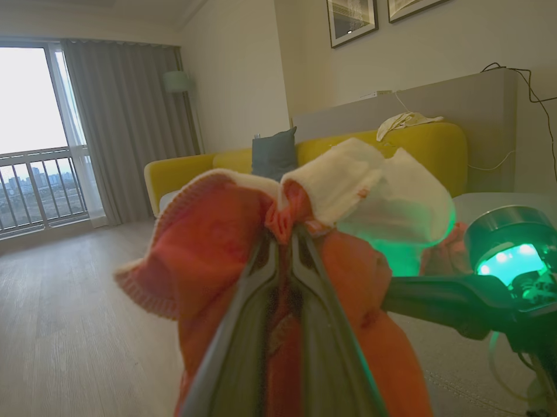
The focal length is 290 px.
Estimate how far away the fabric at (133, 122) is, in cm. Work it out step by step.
Physical size ≈ 120.5 cm
Endpoints: (84, 134), (189, 109)
Size in pixels = sqrt((189 - 84)^2 + (134 - 109)^2) = 108 px
Depth = focal length * physical size / size in pixels = 290 * 120.5 / 108 = 323.6 cm
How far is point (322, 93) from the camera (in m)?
2.479
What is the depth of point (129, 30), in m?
3.148
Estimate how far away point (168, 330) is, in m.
1.139
